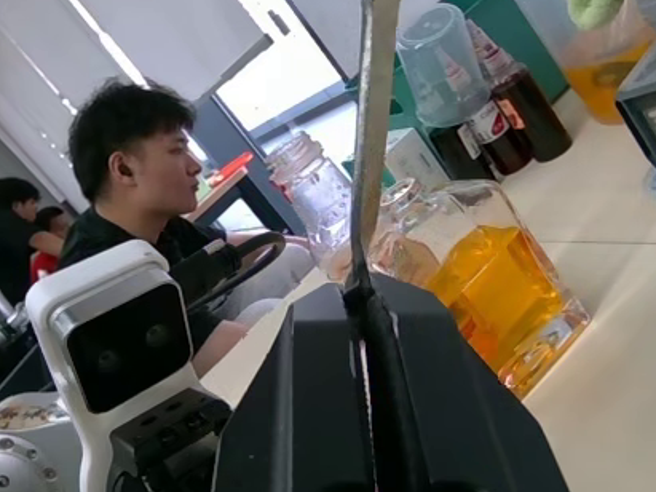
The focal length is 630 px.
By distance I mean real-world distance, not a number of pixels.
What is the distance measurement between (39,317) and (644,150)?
0.382m

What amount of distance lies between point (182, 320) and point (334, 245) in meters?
0.192

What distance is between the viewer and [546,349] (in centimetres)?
37.9

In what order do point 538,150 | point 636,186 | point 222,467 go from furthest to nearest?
point 538,150 → point 636,186 → point 222,467

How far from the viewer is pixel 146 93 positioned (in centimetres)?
110.5

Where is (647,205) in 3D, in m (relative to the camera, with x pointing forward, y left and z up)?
(0.461, -0.229, 0.029)

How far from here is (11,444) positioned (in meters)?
0.261

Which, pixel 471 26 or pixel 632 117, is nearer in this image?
pixel 632 117

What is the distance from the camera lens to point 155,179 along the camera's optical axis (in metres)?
1.106

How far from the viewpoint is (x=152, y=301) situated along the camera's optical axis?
216mm

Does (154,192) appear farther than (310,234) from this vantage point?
Yes

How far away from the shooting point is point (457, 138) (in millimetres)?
614

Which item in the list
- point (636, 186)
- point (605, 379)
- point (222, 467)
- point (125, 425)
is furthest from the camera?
point (636, 186)

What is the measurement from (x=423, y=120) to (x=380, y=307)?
0.554 metres

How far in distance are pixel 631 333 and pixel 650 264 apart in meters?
0.063

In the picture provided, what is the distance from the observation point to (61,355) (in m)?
0.202

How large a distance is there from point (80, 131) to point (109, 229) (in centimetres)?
18.1

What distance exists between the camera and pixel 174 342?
0.227m

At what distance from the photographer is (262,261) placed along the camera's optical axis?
31.7cm

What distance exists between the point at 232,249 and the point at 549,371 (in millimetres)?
214

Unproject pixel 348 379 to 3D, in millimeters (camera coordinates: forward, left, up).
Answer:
(67, -2, -14)

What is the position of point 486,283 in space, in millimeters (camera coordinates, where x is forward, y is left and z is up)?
(362, -89, -21)

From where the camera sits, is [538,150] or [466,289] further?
[538,150]
